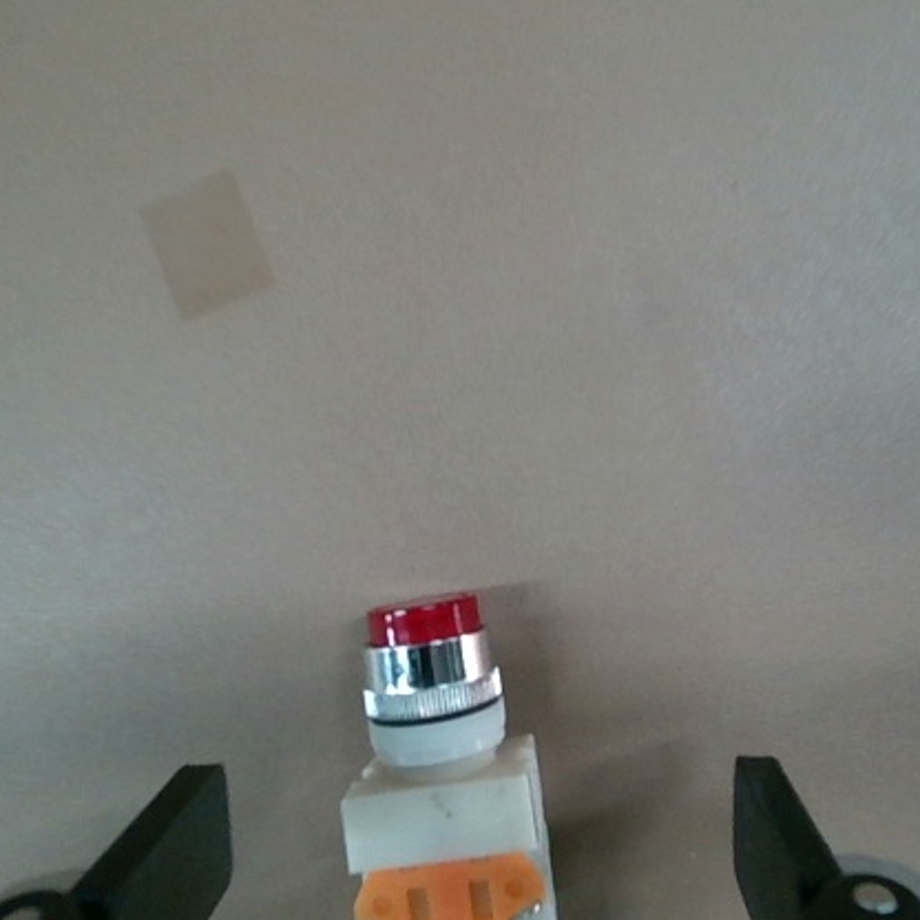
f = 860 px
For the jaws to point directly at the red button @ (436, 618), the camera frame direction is up.
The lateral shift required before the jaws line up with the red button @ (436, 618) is eleven millimetres left.
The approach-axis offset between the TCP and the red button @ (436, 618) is twelve millimetres.
